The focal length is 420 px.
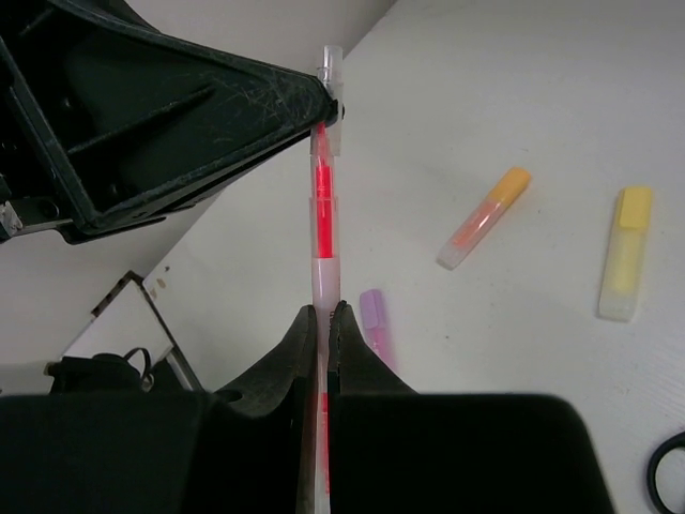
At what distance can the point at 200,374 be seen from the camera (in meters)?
0.502

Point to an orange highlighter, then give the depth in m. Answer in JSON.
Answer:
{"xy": [485, 216], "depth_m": 0.404}

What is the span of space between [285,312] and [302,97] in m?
0.379

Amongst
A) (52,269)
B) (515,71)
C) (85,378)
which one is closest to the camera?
(85,378)

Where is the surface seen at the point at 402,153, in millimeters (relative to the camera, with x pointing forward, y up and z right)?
(522, 131, 72)

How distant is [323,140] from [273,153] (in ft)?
0.060

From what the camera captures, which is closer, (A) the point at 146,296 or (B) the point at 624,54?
(B) the point at 624,54

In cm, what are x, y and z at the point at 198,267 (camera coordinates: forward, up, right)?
(61.4, -1.0, -21.2)

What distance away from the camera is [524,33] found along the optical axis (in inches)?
20.70

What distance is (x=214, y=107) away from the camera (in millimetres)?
131

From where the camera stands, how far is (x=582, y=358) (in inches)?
12.37

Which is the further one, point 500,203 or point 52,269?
point 52,269

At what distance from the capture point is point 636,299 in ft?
1.031

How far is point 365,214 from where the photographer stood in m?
0.502

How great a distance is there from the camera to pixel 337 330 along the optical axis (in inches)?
4.54

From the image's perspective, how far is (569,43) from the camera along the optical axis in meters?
0.481

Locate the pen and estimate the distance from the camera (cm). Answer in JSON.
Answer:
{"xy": [321, 203], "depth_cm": 14.1}

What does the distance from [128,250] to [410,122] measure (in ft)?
1.579

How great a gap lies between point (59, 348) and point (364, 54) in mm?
696
